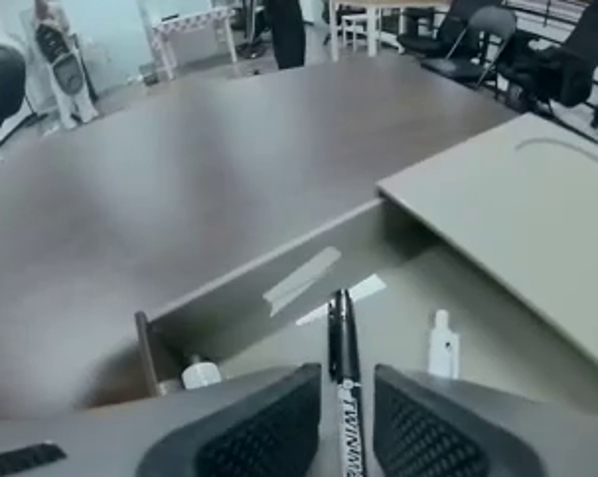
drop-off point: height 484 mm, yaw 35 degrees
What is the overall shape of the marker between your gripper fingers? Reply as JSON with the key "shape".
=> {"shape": "long thin cylinder"}
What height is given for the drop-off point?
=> 484 mm
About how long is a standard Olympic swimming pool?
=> 50 metres
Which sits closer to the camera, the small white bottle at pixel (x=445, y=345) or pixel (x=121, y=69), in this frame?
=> The small white bottle at pixel (x=445, y=345)
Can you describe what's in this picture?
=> Your two dark gripper fingers are at a black marker over an open drawer with a few small white items in it, with chairs and tables in the background.
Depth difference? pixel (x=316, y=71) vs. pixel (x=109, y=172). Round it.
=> 15 cm
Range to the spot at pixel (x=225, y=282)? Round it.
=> 14 cm
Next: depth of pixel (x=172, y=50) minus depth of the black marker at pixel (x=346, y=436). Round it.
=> 360 cm
